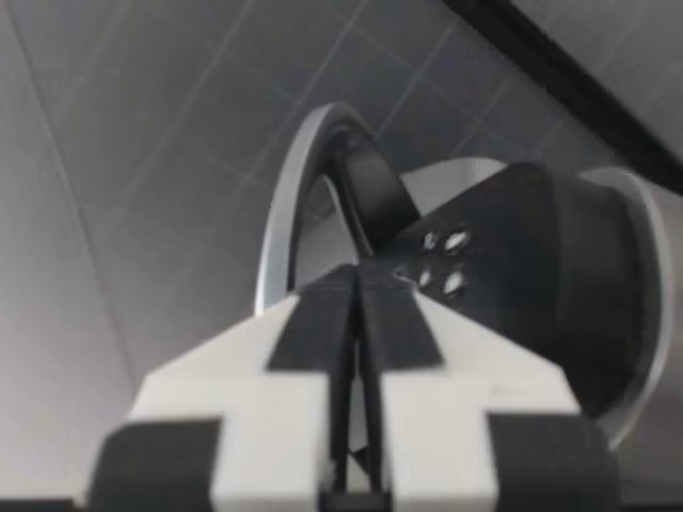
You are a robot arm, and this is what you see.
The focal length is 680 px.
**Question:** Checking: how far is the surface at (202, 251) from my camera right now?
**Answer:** about 38.5 centimeters

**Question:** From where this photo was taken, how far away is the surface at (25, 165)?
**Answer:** about 33.8 centimeters

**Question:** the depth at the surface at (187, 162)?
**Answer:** about 36.4 centimeters

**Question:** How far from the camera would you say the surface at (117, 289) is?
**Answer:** about 37.7 centimeters

